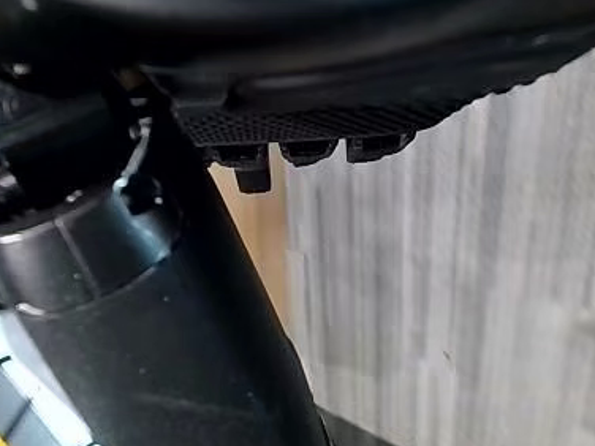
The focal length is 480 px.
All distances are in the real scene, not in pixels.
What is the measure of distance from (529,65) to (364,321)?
2.951 ft

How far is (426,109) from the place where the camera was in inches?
3.18

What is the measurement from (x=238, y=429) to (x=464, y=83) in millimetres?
67

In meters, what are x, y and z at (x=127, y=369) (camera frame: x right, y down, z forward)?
(-0.028, 0.024, 0.075)

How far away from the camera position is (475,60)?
6.5 cm

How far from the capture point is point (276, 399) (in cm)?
8.7

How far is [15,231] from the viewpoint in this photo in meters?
0.068

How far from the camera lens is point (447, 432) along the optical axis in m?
0.868

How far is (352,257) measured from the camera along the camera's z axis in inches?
36.15

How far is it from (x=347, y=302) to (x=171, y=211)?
2.972ft

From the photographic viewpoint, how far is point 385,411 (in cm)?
96.3

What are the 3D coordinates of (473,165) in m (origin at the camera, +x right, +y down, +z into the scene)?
(0.246, -0.079, 0.714)

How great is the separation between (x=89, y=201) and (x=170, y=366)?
1.19 inches

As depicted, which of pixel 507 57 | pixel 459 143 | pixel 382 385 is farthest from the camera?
pixel 382 385

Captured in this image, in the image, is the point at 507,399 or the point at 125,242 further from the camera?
the point at 507,399

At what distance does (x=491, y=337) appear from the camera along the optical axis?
0.764 meters

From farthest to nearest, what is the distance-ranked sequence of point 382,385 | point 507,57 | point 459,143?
1. point 382,385
2. point 459,143
3. point 507,57

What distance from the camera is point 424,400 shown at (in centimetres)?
88.8

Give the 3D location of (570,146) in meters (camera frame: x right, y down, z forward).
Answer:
(0.324, -0.089, 0.620)

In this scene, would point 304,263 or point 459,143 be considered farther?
point 304,263

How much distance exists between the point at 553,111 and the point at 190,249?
650 mm

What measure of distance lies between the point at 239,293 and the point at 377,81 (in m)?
0.041

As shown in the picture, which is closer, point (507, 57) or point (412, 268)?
point (507, 57)
